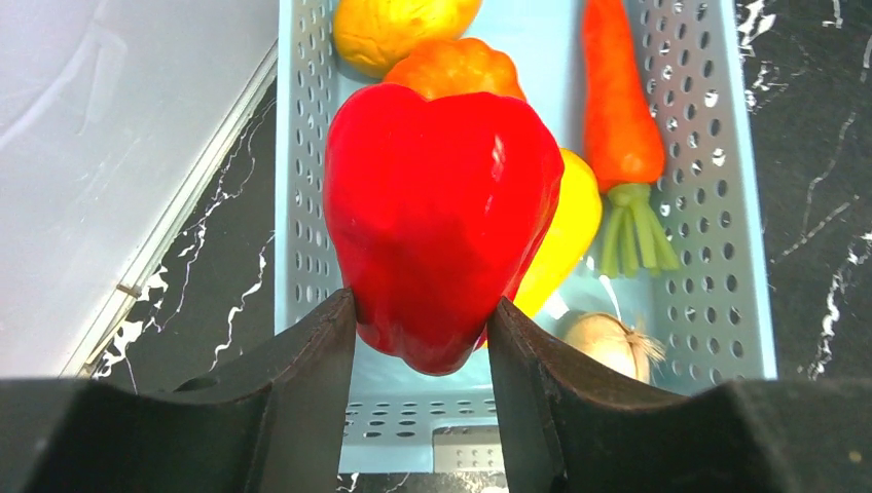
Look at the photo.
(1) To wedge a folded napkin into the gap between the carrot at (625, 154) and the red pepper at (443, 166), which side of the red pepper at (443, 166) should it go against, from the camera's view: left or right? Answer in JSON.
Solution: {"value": "right"}
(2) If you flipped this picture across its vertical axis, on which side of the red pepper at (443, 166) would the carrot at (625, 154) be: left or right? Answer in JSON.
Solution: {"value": "left"}
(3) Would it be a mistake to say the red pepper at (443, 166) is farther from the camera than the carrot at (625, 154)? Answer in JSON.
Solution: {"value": "yes"}
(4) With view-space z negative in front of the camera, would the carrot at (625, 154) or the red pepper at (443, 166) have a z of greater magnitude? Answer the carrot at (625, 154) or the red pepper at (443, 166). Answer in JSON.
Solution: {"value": "the carrot"}
